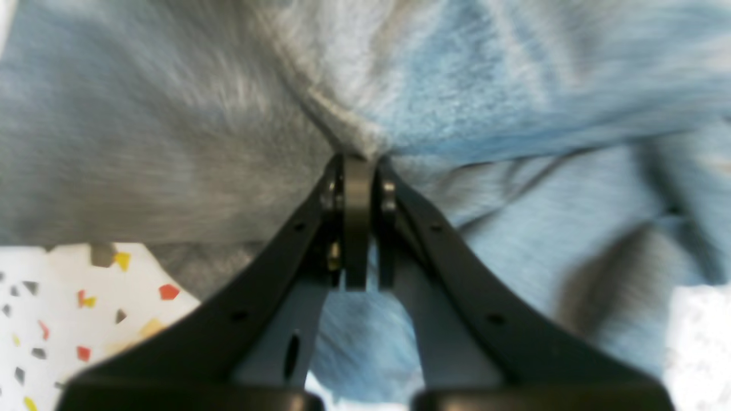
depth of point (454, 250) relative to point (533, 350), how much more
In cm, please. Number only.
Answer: 2.5
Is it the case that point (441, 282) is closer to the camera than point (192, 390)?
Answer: No.
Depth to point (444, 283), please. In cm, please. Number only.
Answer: 6.5
